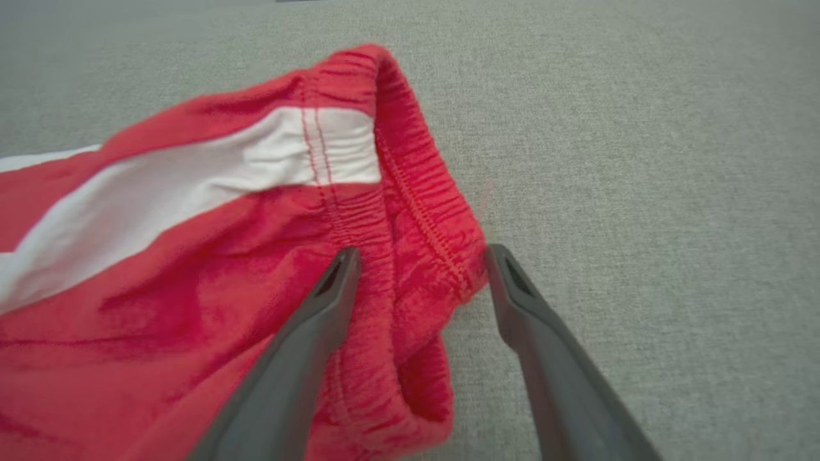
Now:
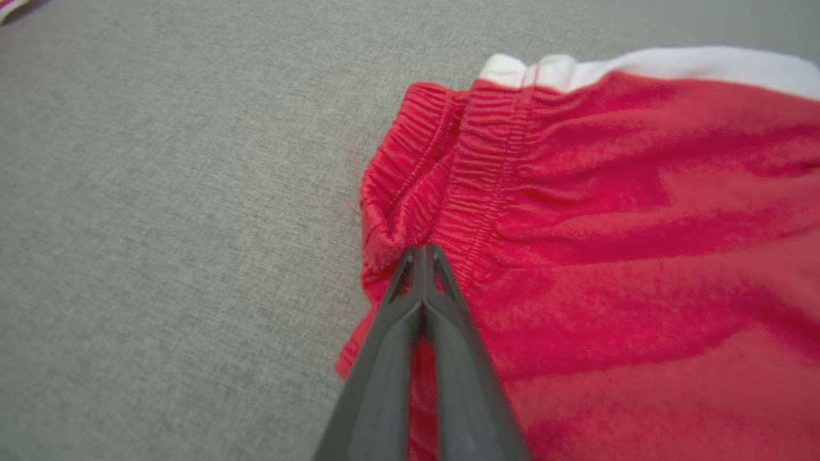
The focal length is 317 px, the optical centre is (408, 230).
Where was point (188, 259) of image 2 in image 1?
out of view
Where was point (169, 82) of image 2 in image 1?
out of view
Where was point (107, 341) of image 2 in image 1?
out of view
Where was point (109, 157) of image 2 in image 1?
out of view
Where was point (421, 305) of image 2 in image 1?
on the gripper
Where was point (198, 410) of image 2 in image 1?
out of view
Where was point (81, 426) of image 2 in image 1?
out of view
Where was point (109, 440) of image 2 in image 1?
out of view
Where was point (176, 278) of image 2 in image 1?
out of view
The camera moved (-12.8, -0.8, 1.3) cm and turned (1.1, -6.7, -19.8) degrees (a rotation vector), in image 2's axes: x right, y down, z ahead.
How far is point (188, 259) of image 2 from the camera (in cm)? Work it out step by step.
In image 1: out of view, so can't triangulate
Depth by eye ~ 12.2 cm
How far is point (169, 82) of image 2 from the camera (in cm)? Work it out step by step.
In image 1: out of view, so can't triangulate
Depth by eye ~ 16.5 cm
